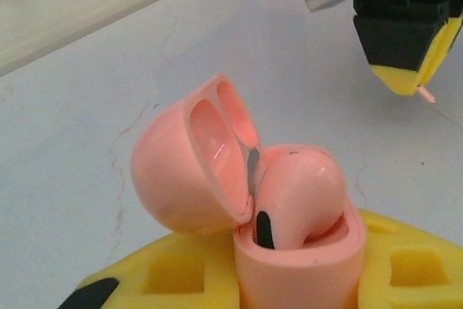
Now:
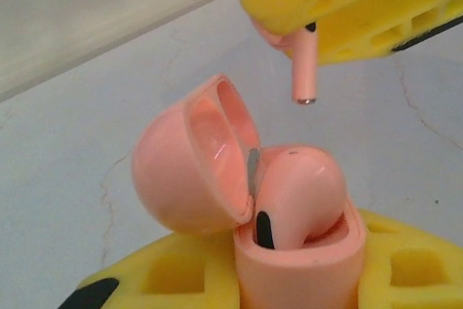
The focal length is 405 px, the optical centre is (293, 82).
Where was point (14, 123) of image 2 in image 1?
[17, 96]
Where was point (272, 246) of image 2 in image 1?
on the gripper
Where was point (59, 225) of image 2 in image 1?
[73, 188]
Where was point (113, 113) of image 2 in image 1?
[114, 86]
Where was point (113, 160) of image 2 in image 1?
[119, 130]
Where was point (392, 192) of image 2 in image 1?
[382, 156]
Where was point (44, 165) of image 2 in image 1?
[52, 135]
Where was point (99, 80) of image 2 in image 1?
[97, 55]
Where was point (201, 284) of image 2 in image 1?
on the gripper
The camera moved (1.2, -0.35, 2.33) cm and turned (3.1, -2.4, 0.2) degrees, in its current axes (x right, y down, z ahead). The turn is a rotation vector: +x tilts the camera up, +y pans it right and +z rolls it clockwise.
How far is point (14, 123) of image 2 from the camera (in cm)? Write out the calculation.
In image 1: (17, 96)
Lens distortion: small
With the camera's turn undone = (17, 96) rotated by (-3.1, 2.4, -0.2) degrees = (40, 118)
Disparity in x = 40 − 14 = 26 px
Pixels from centre = 40 − 293 = -253 px
Depth = (focal length × move right − pixels from centre × move ahead) / disparity = (405 × 1.2 − (-253) × 2.33) / 26 = (486 − (-589.49)) / 26 = 1075.49 / 26 = 41.4 cm
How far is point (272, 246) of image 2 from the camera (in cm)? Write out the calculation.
In image 1: it moves with the camera, so can't triangulate
Depth by eye ≈ 6.1 cm
